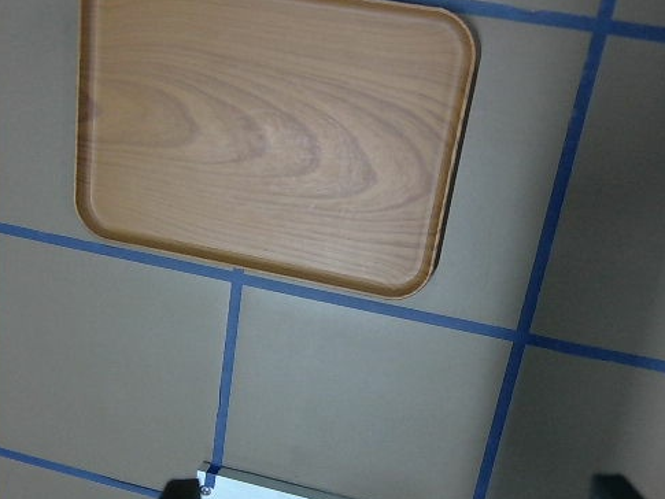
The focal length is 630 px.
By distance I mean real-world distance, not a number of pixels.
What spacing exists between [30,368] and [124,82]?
0.292 metres

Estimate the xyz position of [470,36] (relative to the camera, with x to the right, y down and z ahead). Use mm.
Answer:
(97, -150, 447)

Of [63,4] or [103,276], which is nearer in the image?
[63,4]

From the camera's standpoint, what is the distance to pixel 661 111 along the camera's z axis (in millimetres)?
442

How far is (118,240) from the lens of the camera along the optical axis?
1.821 feet

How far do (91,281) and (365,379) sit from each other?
0.260 metres

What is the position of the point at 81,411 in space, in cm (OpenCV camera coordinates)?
(-24.2, 15.7, 61.3)

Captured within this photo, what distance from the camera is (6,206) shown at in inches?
22.41

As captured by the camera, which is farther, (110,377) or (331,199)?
(110,377)

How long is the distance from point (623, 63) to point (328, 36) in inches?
8.28

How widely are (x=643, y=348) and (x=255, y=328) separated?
1.035 feet

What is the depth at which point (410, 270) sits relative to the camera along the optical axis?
1.667ft

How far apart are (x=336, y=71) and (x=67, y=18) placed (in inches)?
8.76

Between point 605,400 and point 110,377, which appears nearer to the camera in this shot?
point 605,400

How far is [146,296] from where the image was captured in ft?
1.853

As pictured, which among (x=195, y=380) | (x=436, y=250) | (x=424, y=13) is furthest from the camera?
(x=195, y=380)

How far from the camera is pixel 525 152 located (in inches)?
18.43

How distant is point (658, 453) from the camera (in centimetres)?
50.7

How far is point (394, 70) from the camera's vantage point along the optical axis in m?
0.471

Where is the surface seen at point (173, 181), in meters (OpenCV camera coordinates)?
(-0.132, -0.056, 0.530)

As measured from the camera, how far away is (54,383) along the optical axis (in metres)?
0.610

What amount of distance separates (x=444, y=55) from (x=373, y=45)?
0.053 metres

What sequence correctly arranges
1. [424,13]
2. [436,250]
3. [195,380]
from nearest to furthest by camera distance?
[424,13], [436,250], [195,380]
